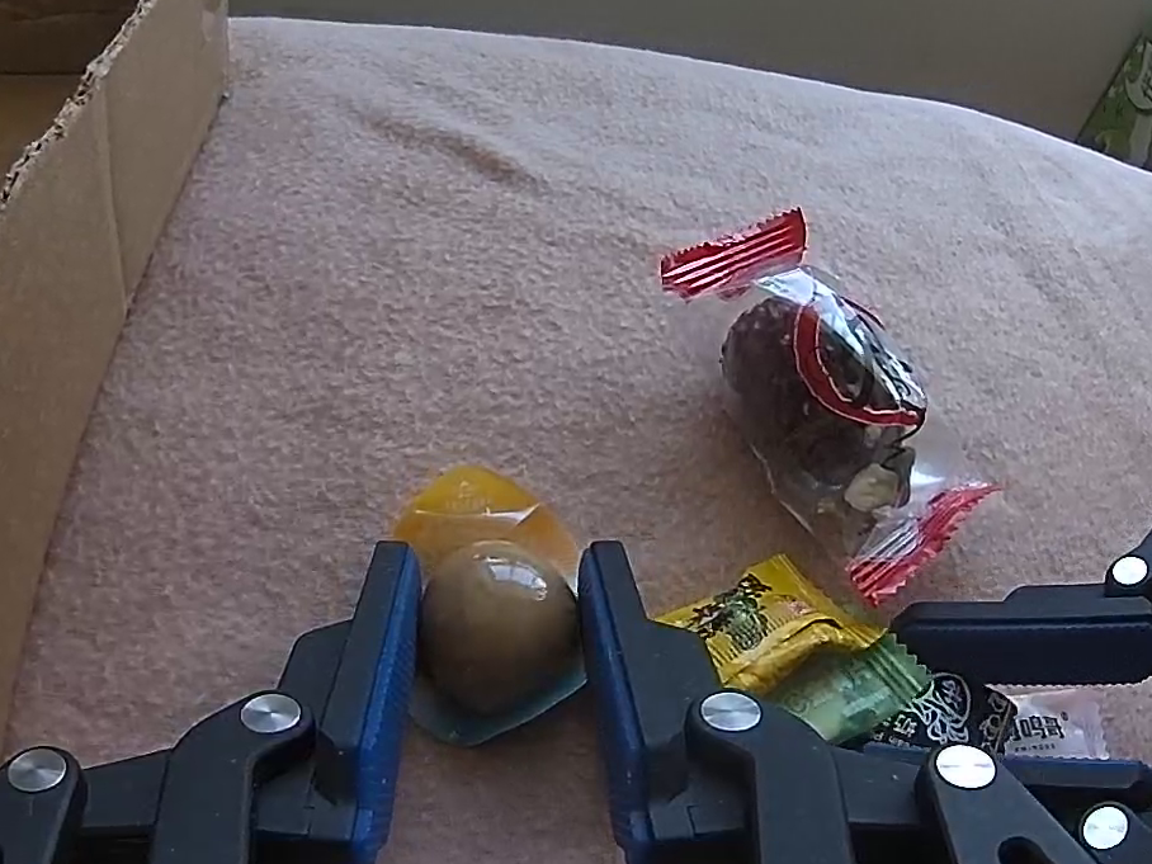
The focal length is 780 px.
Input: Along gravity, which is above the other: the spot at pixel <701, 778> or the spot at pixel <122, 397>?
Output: The spot at pixel <701, 778>.
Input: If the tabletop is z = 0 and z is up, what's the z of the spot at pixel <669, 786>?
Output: 4 cm.
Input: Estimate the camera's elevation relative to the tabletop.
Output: 12 cm.
